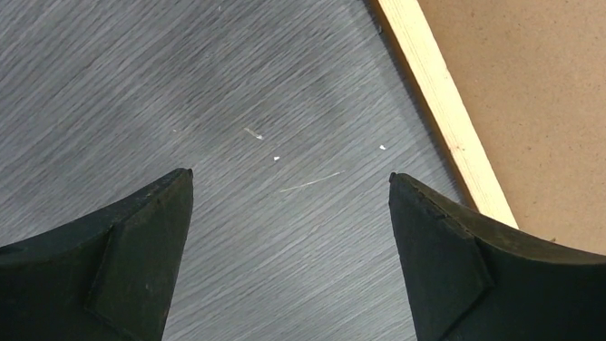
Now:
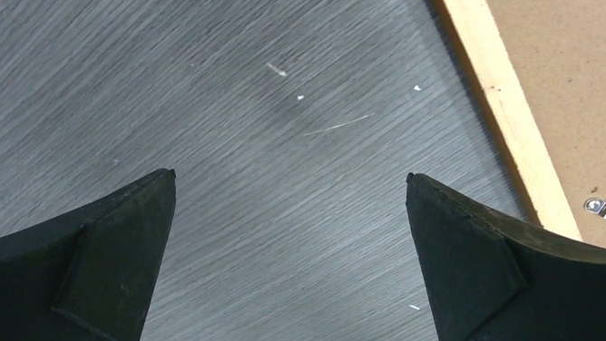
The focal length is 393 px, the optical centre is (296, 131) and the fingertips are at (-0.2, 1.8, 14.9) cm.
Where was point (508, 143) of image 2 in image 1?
[471, 193]
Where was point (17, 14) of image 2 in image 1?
[3, 86]
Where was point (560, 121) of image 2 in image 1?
[519, 179]
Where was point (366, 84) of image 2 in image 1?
[337, 145]
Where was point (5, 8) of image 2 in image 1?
out of view
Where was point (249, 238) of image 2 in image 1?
[230, 287]
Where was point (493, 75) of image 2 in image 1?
[458, 137]
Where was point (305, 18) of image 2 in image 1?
[279, 88]
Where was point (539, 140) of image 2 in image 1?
[499, 192]
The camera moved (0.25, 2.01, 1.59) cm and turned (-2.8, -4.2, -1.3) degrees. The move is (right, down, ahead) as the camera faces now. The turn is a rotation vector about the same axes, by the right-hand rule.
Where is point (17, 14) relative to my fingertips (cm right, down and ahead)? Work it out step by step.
Same point in image 1: (3, 86)
Lens distortion: small
With the camera's turn undone = (3, 86) rotated by (2.8, 4.2, 1.3) degrees = (45, 63)
Shift in y = 63 - 14 = 49 px
Pixels from centre = 63 - 131 = -68 px
Depth = (focal length × move down - pixels from centre × move ahead) / shift = (393 × 2.01 - (-68) × 1.59) / 49 = (789.93 - (-108.12)) / 49 = 898.05 / 49 = 18.3 cm
Right of the camera ≈ -13.2 cm
Down from the camera ≈ -5.5 cm
From the fingertips = (right, down, depth) - fingertips = (-13.2, -5.5, 18.3) - (-0.2, 1.8, 14.9) = (-13.0, -7.3, 3.4) cm
If I closed now, would that point be between the fingertips? no
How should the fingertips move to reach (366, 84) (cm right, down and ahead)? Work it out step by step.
Same point in image 1: (337, 145)
Lens distortion: small
With the camera's turn undone = (337, 145) rotated by (2.8, 4.2, 1.3) degrees = (366, 127)
Shift in y = 127 - 84 = 43 px
Pixels from centre = 127 - 131 = -4 px
Depth = (focal length × move down - pixels from centre × move ahead) / shift = (393 × 2.01 - (-4) × 1.59) / 43 = (789.93 - (-6.36)) / 43 = 796.29 / 43 = 18.5 cm
Right of the camera = (x - centre x) × depth / focal length = (366 - 296) × 18.5 / 393 = 3.3 cm
Down from the camera = (y - centre y) × depth / focal length = (84 - 131) × 18.5 / 393 = -2.2 cm
From the fingertips = (right, down, depth) - fingertips = (3.3, -2.2, 18.5) - (-0.2, 1.8, 14.9) = (3.5, -4.0, 3.6) cm
If I closed now, would that point be between the fingertips? no
